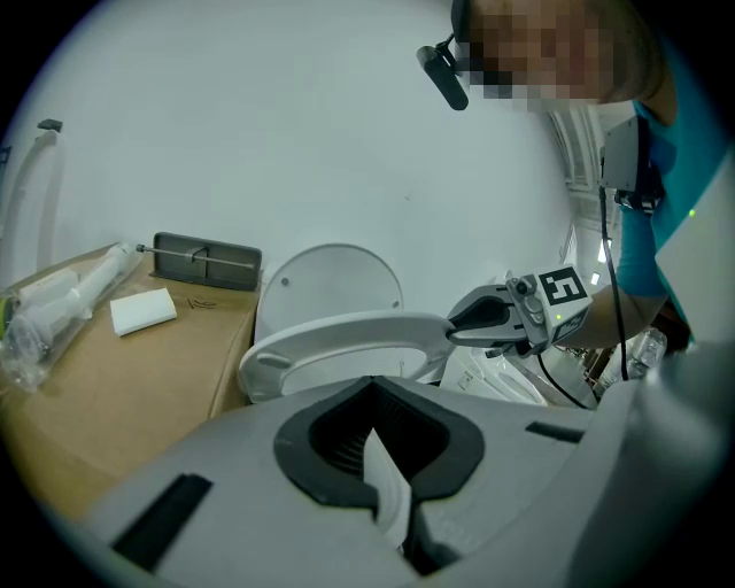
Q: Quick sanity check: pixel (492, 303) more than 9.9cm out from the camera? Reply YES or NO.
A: YES
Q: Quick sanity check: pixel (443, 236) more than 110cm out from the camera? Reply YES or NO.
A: NO
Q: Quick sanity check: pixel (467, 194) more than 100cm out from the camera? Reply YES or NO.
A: NO
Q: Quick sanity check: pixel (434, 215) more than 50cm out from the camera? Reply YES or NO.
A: YES
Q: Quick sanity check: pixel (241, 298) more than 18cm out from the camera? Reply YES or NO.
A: YES
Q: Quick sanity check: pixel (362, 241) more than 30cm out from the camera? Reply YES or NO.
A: YES
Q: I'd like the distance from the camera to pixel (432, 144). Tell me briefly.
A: Depth: 54.9cm.
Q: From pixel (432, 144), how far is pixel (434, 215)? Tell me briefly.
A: Around 29.8cm, point to point.
